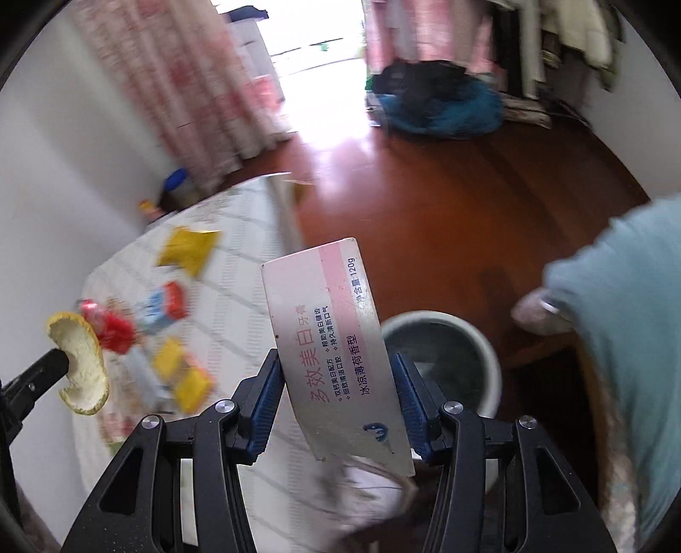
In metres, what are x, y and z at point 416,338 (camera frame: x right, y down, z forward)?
(0.149, 0.092, 0.480)

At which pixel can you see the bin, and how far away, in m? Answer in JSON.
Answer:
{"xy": [447, 362], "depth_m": 0.510}

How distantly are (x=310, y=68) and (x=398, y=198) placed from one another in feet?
6.304

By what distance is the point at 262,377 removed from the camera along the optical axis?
91 mm

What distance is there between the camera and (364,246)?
0.811 meters

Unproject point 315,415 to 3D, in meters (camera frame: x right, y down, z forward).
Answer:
(-0.009, 0.051, 0.099)

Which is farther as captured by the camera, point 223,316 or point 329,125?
point 329,125

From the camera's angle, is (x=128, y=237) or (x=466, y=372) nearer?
(x=466, y=372)

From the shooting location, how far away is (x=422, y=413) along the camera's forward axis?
2.98 inches

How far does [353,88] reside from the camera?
1.345 m

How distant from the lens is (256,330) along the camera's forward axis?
288 mm

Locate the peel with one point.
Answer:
(81,362)

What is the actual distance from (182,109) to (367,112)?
0.920 m

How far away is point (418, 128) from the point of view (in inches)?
34.87

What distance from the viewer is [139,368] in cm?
26.2

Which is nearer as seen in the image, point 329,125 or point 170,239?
point 170,239

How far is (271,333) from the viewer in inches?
11.15

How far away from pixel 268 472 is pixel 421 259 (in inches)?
26.97

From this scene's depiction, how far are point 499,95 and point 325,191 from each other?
3.101 feet

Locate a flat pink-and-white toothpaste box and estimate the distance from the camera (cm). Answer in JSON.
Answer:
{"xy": [332, 340], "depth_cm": 9.6}
